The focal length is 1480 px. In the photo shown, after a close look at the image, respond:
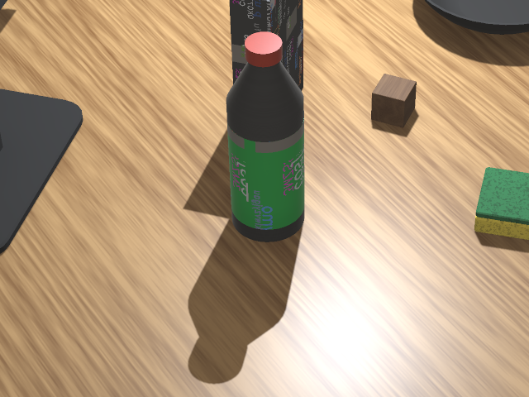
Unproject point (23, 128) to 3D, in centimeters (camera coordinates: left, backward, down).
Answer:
(22.7, -139.1, -6.6)

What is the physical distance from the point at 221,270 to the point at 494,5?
46.8 cm

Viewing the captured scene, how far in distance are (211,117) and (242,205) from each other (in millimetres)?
171

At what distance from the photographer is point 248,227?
1278mm

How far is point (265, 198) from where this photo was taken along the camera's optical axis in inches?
49.17

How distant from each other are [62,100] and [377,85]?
0.302 metres

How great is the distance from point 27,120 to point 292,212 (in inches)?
11.51

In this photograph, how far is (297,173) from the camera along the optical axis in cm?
124.7

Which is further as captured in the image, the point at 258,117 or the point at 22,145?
the point at 22,145

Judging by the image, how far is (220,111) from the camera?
4.656ft

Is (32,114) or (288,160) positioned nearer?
(288,160)

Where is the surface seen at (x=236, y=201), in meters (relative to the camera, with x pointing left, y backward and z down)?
(0.024, -1.270, 0.002)

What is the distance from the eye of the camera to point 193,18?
60.36 inches

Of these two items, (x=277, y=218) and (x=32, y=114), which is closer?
(x=277, y=218)

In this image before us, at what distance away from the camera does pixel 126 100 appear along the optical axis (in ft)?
4.707

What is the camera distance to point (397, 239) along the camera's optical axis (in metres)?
1.283

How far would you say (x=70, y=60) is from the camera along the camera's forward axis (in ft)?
4.869
